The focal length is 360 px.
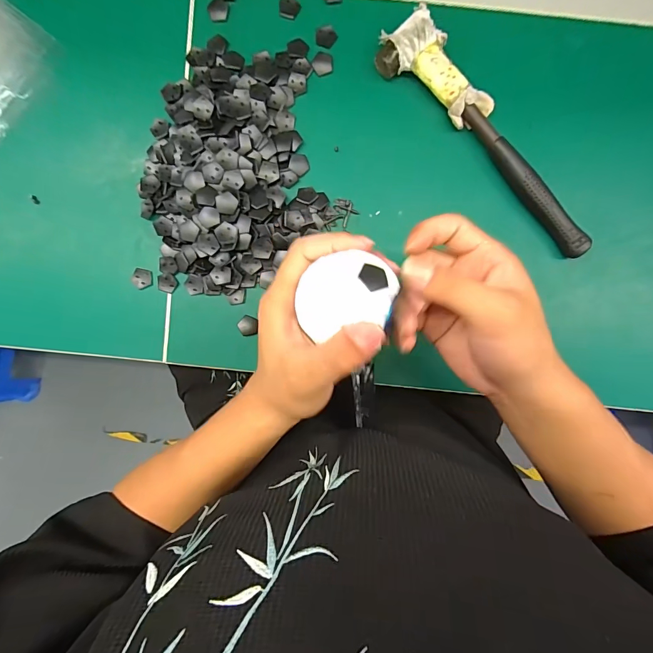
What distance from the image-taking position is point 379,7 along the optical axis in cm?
32.5

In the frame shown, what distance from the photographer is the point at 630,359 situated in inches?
13.81

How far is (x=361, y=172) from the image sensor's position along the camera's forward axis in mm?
340

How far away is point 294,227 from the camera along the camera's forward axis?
0.329 metres

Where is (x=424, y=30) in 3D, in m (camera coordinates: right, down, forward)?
(0.082, -0.247, 0.304)

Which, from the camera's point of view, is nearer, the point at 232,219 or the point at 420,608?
the point at 420,608

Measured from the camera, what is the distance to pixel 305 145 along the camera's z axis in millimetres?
335

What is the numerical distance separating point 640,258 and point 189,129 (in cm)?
43.2

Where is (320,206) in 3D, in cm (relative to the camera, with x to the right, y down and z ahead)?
(-0.5, -11.1, 33.6)

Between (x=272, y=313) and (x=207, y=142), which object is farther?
(x=207, y=142)

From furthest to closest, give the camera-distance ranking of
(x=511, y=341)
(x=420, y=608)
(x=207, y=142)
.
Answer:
(x=207, y=142)
(x=511, y=341)
(x=420, y=608)

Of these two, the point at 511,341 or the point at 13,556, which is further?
the point at 13,556

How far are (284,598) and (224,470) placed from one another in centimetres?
11.6

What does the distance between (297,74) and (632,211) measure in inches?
13.35

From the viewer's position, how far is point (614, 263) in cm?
34.4

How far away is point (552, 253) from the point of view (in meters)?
0.343

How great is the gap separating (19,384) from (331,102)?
1.124 meters

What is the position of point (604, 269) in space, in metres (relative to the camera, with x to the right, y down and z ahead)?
(0.262, -0.053, 0.343)

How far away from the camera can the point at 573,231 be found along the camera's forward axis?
0.322m

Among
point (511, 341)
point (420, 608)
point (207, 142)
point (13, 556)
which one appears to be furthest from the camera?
point (207, 142)

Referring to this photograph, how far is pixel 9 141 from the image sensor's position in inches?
13.11

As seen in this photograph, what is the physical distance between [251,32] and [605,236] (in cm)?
37.8

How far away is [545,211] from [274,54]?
280 millimetres
